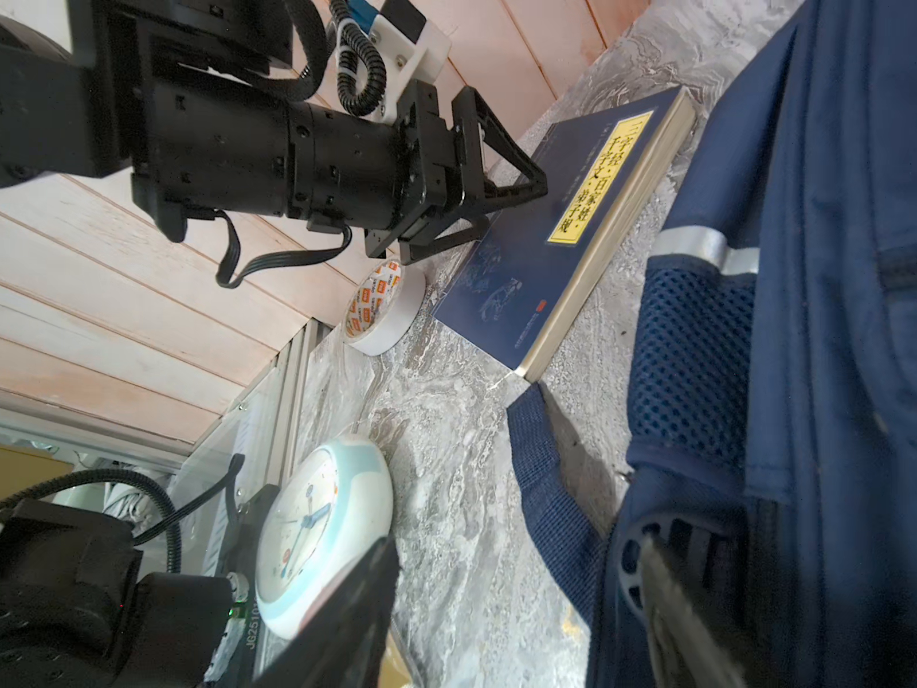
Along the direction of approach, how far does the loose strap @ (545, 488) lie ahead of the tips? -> 6.3 centimeters
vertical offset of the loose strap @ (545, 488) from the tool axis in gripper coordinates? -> 4.6 centimeters down
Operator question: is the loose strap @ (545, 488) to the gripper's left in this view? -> No
